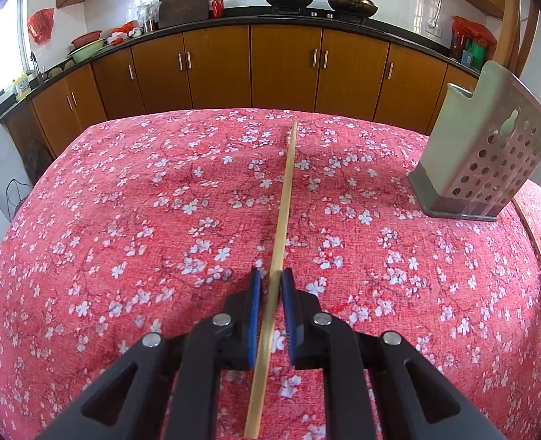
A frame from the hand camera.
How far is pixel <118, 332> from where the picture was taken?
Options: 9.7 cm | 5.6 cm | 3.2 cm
9.7 cm
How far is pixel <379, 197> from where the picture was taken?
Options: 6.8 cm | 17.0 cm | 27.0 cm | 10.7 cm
17.0 cm
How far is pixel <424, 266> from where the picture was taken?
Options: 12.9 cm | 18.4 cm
12.9 cm
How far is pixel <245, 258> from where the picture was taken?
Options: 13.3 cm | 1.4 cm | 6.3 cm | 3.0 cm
13.3 cm
